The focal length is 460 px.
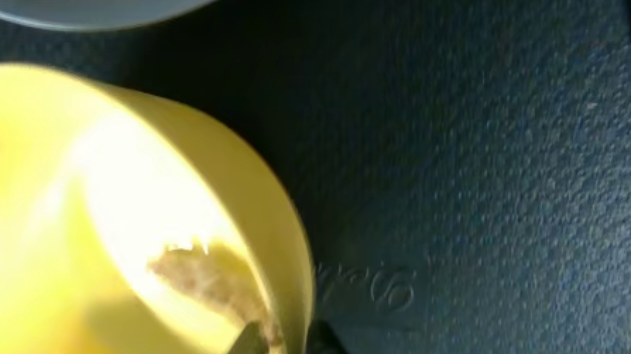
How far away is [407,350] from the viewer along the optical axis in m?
0.151

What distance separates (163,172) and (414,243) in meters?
0.078

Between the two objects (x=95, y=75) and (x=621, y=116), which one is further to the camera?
(x=95, y=75)

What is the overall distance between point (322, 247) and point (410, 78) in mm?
58

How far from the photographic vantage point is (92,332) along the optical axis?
5.55 inches

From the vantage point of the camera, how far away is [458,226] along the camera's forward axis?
13.8cm

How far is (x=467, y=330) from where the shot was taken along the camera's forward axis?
0.146 meters

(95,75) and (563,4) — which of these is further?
(95,75)

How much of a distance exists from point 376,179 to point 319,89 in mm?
32

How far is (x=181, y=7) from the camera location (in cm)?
11.9

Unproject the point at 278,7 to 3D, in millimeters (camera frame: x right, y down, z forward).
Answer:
(-11, -48, 130)

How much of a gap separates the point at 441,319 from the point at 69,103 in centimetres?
12.6

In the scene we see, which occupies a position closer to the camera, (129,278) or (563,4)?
(563,4)

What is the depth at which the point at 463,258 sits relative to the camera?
14.0 centimetres

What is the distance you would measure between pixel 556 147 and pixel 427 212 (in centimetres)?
3.9

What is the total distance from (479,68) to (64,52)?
12.7 cm

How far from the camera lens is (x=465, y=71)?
0.417 ft

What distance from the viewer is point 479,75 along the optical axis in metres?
0.127

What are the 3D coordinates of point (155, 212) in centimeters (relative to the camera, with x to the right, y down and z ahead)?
(-4.9, 1.1, 13.8)

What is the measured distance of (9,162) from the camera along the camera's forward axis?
0.119 metres

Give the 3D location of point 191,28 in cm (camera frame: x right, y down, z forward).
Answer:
(-3.7, -4.4, 13.5)
